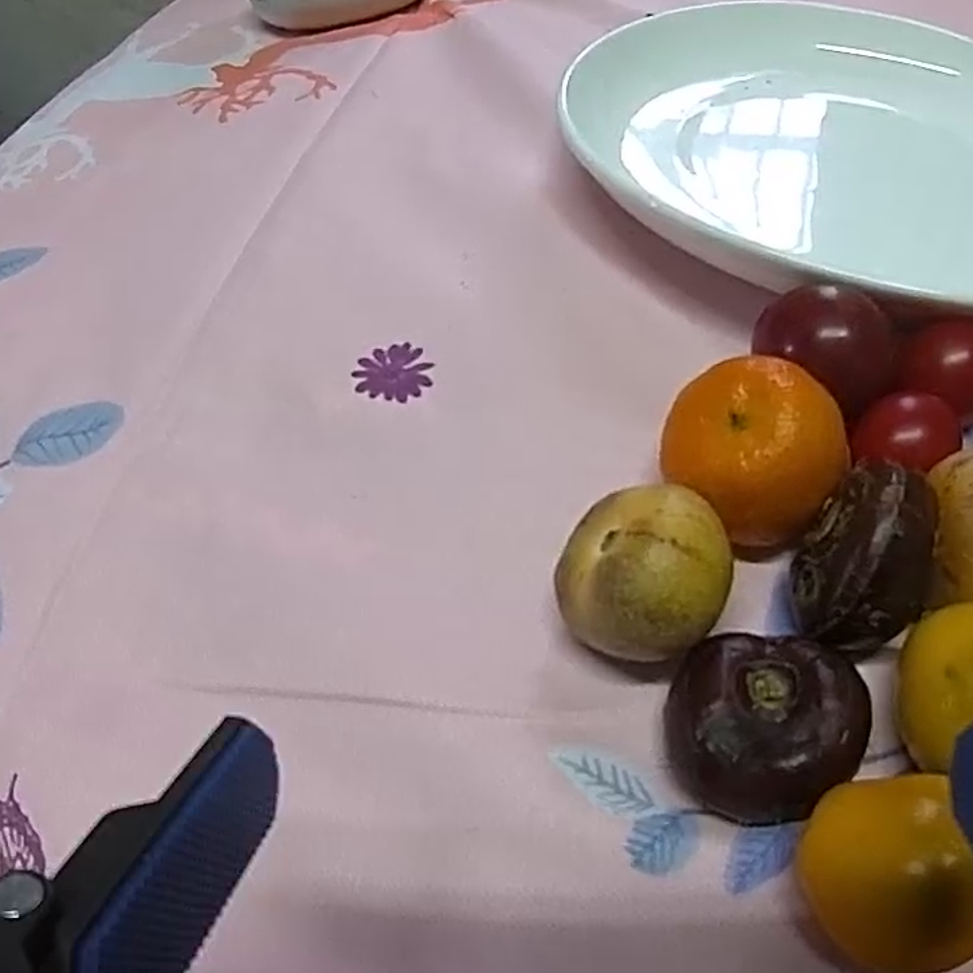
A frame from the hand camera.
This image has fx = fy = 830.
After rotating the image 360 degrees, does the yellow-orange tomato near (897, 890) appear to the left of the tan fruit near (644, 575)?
no

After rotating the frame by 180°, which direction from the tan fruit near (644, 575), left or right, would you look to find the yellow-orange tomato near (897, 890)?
left

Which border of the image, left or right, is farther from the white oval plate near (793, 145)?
left

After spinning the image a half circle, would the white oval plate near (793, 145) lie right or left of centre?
left

